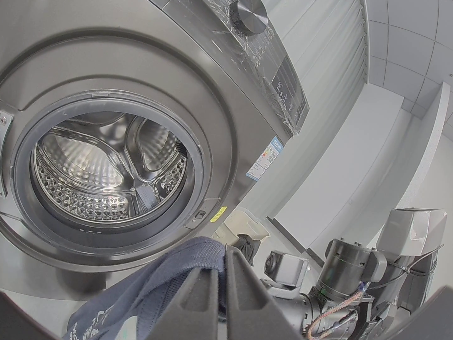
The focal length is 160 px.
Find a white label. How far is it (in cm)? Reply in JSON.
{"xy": [269, 153], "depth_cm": 37.6}
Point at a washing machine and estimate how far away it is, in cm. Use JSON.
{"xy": [140, 93], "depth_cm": 17.7}
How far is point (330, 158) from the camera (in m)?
2.100
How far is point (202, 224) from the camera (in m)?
0.390
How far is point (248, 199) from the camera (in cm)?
164.7
